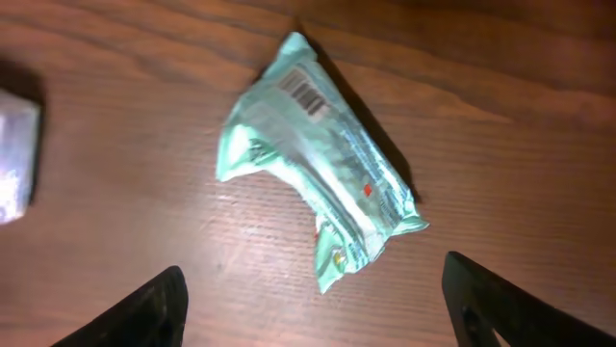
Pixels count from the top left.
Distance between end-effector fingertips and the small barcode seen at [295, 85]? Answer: Estimated at 3.6 in.
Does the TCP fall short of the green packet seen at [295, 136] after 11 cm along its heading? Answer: No
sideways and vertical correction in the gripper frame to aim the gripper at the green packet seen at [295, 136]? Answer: Move the gripper 0.2 in left and 1.1 in up.
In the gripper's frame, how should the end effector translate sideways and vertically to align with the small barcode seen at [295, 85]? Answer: It's 0.2 in left and 1.9 in up.
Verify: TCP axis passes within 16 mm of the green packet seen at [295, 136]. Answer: No
